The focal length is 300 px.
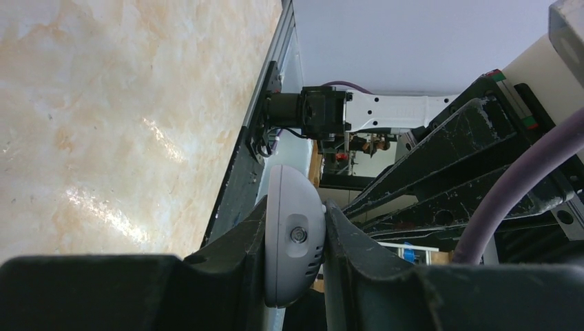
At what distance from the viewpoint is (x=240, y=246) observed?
3.38 inches

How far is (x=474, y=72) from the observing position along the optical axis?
0.74 metres

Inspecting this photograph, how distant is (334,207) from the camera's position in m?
0.13

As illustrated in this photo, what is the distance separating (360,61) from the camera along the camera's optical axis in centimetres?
78.2

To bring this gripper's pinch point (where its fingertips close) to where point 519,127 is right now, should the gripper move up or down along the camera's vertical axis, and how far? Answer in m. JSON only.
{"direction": "up", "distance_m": 0.035}

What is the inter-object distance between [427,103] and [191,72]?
1.119 feet

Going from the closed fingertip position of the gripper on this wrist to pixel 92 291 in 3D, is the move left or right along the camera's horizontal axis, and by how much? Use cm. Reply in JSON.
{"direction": "left", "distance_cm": 2.1}

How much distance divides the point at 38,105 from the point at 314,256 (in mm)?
172

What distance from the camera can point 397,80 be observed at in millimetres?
811

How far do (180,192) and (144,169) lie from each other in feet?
0.20

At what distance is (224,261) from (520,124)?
130 millimetres

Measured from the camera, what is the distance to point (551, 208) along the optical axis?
125mm

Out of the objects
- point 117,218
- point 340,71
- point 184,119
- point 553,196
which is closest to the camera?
point 553,196

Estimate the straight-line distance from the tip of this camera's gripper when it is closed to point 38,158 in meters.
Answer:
0.14

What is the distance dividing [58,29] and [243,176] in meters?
0.32

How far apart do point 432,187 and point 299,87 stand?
2.376 feet

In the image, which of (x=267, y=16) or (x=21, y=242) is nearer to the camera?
(x=21, y=242)

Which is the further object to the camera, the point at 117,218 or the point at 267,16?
the point at 267,16

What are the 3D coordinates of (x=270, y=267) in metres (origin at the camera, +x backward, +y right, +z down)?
(-0.088, -0.008, 0.030)

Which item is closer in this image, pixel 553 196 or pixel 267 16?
pixel 553 196

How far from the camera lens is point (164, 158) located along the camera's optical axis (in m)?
0.27

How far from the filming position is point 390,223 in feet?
0.53

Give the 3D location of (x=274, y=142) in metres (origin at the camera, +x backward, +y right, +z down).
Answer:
(-0.586, -0.044, -0.045)

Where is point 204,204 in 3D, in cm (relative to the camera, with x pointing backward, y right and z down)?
(-35.3, -11.0, 4.6)

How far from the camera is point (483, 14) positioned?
62.8cm

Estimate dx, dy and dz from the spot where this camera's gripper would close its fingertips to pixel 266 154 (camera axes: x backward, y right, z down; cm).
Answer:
(-37.1, -5.4, -3.9)

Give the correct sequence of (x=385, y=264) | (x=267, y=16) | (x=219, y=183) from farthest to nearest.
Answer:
(x=267, y=16)
(x=219, y=183)
(x=385, y=264)
